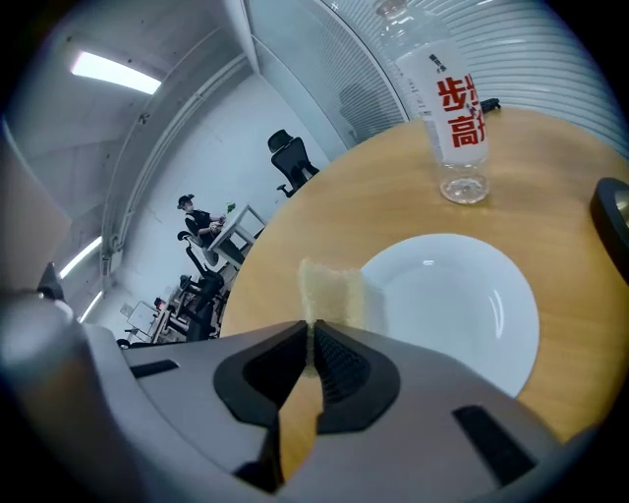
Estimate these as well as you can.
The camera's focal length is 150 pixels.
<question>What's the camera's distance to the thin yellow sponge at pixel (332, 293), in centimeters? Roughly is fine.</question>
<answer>12 centimeters</answer>
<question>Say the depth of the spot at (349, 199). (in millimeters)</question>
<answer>293 millimeters</answer>
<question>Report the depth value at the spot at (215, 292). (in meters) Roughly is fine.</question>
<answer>1.78 meters</answer>
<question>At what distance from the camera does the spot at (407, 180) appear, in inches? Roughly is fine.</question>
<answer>9 inches</answer>
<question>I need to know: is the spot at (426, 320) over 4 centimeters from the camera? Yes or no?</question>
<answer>yes</answer>
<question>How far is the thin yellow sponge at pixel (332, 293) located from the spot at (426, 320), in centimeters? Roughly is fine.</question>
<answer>8 centimeters</answer>
